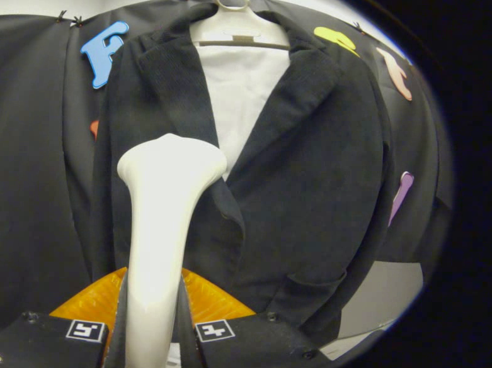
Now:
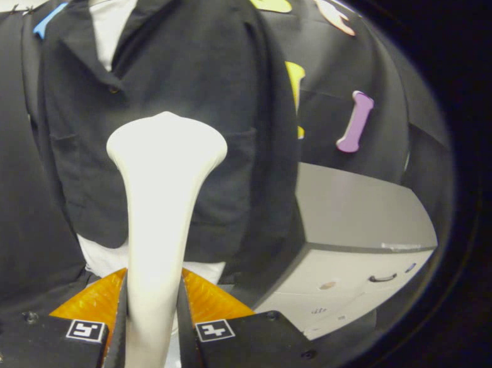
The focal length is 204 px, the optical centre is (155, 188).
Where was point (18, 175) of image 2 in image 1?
[44, 215]
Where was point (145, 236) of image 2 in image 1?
moved
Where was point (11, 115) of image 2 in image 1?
[44, 146]
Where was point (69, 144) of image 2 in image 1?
hidden
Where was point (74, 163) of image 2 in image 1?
hidden
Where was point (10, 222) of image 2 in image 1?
[27, 260]
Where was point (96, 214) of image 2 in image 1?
hidden
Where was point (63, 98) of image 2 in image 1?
hidden
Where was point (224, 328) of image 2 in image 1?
on the gripper
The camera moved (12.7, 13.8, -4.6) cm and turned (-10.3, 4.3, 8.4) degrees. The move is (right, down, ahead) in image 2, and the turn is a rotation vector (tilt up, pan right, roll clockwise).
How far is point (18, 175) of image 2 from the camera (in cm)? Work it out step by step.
In image 1: (44, 215)
Lens distortion: too large to triangulate
Depth by eye ≈ 79.6 cm
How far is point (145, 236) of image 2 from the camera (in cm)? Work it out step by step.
In image 1: it moved, so can't triangulate
Depth by eye ≈ 12.3 cm
